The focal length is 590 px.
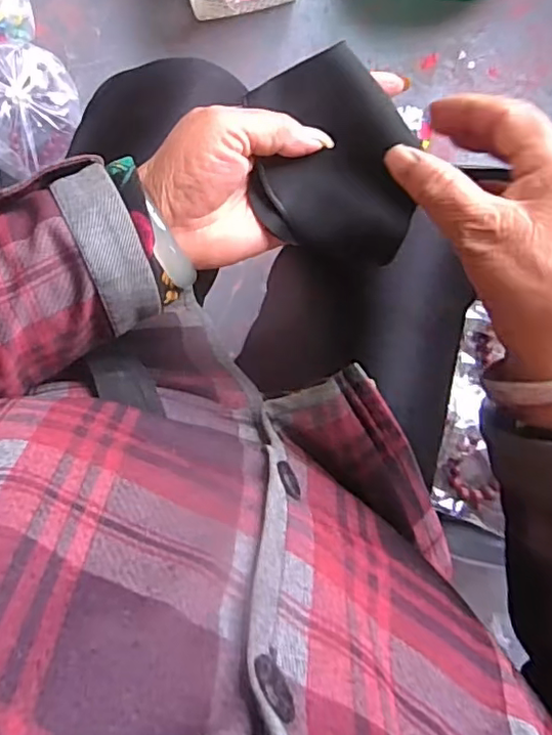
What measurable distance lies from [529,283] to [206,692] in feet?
0.630

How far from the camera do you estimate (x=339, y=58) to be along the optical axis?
0.275m

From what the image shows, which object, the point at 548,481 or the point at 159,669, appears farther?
the point at 548,481

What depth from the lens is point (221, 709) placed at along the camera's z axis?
19.7 cm

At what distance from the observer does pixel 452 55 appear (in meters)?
0.874

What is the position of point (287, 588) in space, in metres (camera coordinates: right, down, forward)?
(-0.001, 0.073, 0.239)

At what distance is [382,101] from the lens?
29.0cm

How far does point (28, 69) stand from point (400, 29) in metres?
0.561

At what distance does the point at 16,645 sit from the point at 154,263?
170 mm

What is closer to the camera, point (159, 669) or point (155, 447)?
point (159, 669)

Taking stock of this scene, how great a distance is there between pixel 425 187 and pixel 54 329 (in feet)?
0.612

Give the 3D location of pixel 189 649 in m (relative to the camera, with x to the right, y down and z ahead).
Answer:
(-0.031, 0.083, 0.204)

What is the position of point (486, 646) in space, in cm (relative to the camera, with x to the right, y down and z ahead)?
(7.7, 10.4, 29.4)

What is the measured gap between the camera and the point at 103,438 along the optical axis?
249mm

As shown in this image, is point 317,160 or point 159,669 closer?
point 159,669

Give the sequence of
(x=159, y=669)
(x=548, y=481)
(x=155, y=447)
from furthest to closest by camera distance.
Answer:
(x=548, y=481) → (x=155, y=447) → (x=159, y=669)

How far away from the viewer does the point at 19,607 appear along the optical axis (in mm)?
179

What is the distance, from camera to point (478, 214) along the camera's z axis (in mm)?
269

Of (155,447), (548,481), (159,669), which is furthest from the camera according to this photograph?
(548,481)

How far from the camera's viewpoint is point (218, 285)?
83.9 cm

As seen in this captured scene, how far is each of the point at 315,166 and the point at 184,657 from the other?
0.222 metres

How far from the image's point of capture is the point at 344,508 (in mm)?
304

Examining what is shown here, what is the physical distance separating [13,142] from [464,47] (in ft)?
2.225
